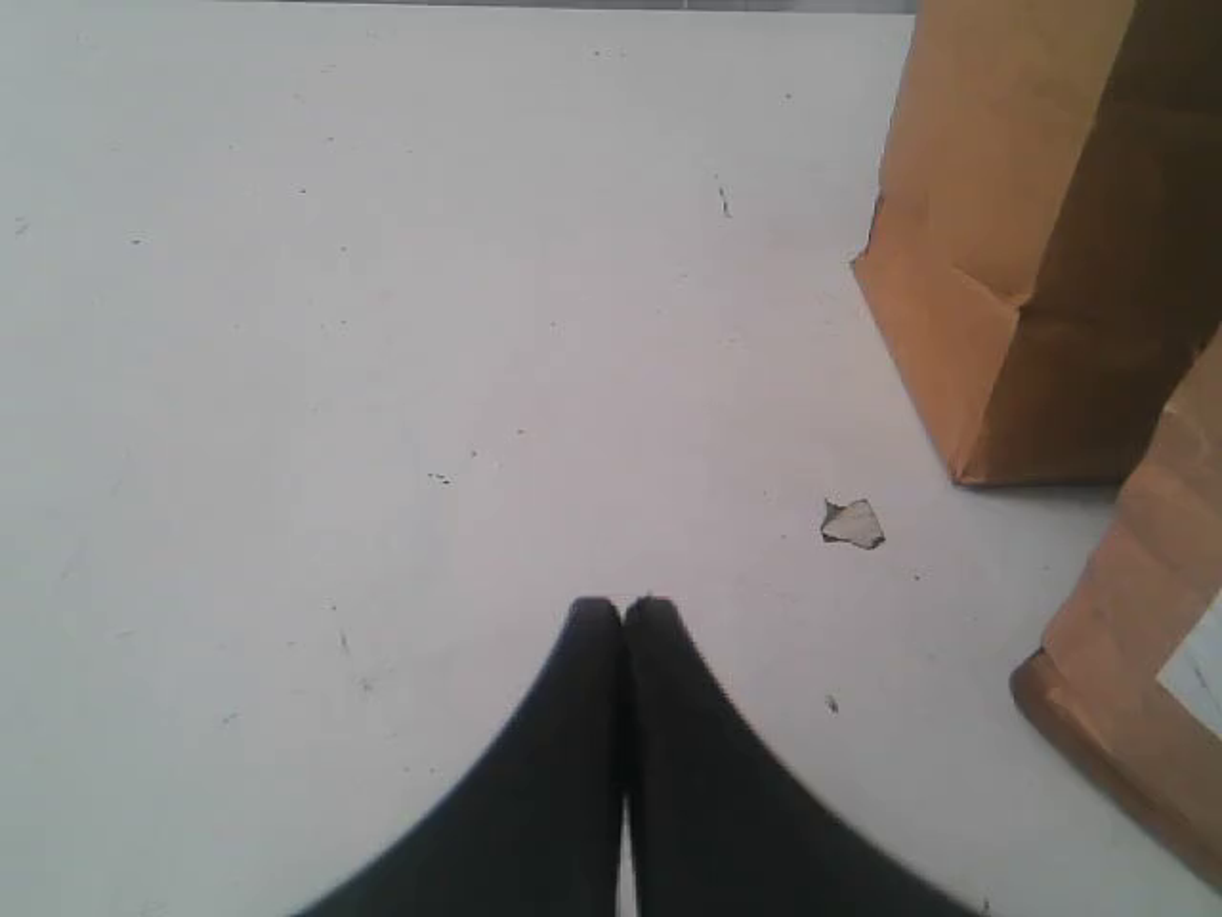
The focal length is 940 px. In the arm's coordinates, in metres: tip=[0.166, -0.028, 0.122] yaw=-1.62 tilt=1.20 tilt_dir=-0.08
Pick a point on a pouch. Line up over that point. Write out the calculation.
Pouch: at (1146, 633)
Where the gripper would land: below the picture
Offset right in the picture ≈ 0.127 m
Offset up in the picture ≈ 0.060 m
Picture right, in the arm's axes = (cos(yaw), sin(yaw)) = (cos(-1.62), sin(-1.62)) = (-0.049, -0.999)
Picture up, in the arm's axes = (-sin(yaw), cos(yaw)) = (0.999, -0.049)
Move = offset right * picture right + offset up * picture up = 0.127 * (-0.049, -0.999) + 0.060 * (0.999, -0.049) = (0.054, -0.130) m
Goal = tip + move = (0.166, -0.028) + (0.054, -0.130) = (0.220, -0.158) m
Length of the move = sqrt(0.054^2 + (-0.130)^2) = 0.141 m
Lined up to begin with (within 0.02 m)? 0.141 >= 0.02, so no
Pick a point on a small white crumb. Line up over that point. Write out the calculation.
Small white crumb: at (852, 522)
Where the gripper would land: below the picture
Offset right in the picture ≈ 0.090 m
Offset up in the picture ≈ 0.142 m
Picture right, in the arm's axes = (cos(yaw), sin(yaw)) = (cos(-1.62), sin(-1.62)) = (-0.049, -0.999)
Picture up, in the arm's axes = (-sin(yaw), cos(yaw)) = (0.999, -0.049)
Move = offset right * picture right + offset up * picture up = 0.090 * (-0.049, -0.999) + 0.142 * (0.999, -0.049) = (0.137, -0.097) m
Goal = tip + move = (0.166, -0.028) + (0.137, -0.097) = (0.303, -0.125) m
Length of the move = sqrt(0.137^2 + (-0.097)^2) = 0.168 m
Lined up to begin with (within 0.02 m)? 0.168 >= 0.02, so no
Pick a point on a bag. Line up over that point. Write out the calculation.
Bag: at (1041, 230)
Where the gripper would land: below the picture
Offset right in the picture ≈ 0.114 m
Offset up in the picture ≈ 0.151 m
Picture right, in the arm's axes = (cos(yaw), sin(yaw)) = (cos(-1.62), sin(-1.62)) = (-0.049, -0.999)
Picture up, in the arm's axes = (-sin(yaw), cos(yaw)) = (0.999, -0.049)
Move = offset right * picture right + offset up * picture up = 0.114 * (-0.049, -0.999) + 0.151 * (0.999, -0.049) = (0.145, -0.121) m
Goal = tip + move = (0.166, -0.028) + (0.145, -0.121) = (0.311, -0.149) m
Length of the move = sqrt(0.145^2 + (-0.121)^2) = 0.189 m
Lined up to begin with (within 0.02 m)? 0.189 >= 0.02, so no
